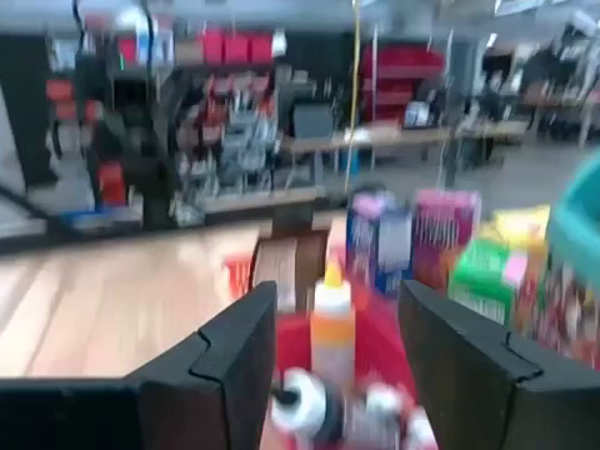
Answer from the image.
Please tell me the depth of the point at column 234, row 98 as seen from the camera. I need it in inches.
89.4 inches

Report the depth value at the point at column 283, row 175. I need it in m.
3.850 meters

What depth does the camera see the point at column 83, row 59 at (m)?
0.506 meters

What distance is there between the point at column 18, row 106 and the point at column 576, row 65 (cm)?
541.4 centimeters

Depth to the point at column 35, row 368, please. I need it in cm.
38.0 centimeters

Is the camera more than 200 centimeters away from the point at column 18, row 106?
yes

